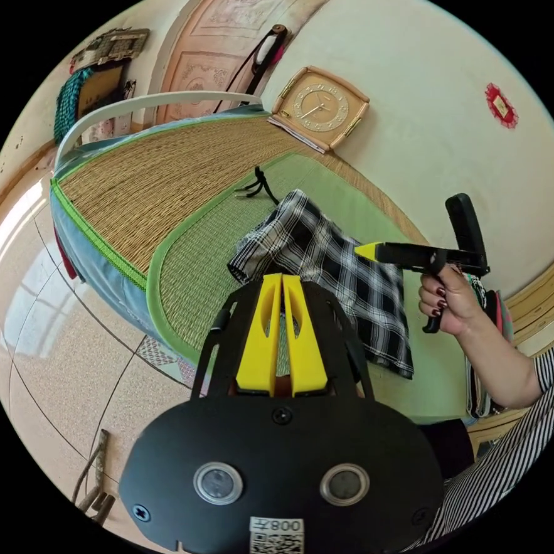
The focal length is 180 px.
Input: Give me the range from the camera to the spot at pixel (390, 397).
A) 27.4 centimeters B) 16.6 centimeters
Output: A) 27.4 centimeters
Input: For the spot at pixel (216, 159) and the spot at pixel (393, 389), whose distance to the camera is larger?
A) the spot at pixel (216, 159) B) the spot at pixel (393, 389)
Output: A) the spot at pixel (216, 159)
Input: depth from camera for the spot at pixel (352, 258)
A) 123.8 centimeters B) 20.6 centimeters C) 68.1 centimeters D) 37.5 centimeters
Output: D) 37.5 centimeters
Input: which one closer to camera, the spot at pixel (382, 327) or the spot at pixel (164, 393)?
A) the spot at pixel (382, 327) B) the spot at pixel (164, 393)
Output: A) the spot at pixel (382, 327)
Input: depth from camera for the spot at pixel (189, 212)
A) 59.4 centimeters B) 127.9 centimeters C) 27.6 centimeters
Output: C) 27.6 centimeters
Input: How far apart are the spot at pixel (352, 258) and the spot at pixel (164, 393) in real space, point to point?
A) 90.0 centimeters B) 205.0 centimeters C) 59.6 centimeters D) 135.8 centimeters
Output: A) 90.0 centimeters
